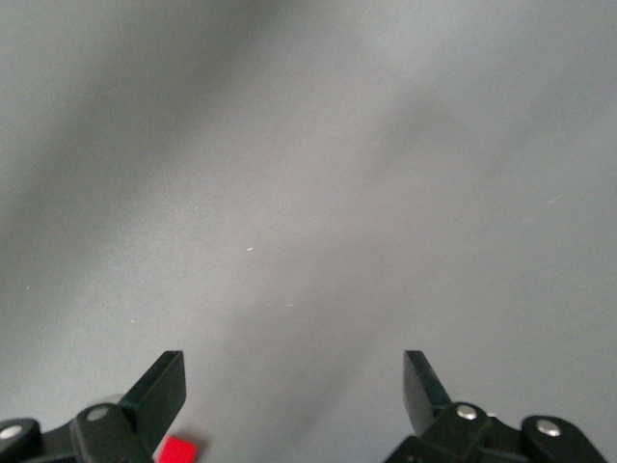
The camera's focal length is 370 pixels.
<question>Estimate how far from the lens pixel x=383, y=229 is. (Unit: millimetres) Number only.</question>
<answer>359</answer>
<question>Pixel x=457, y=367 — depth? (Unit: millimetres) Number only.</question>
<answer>390</answer>
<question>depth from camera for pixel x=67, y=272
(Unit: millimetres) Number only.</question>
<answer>368</answer>
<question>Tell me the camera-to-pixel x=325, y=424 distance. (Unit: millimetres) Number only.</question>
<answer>409</answer>
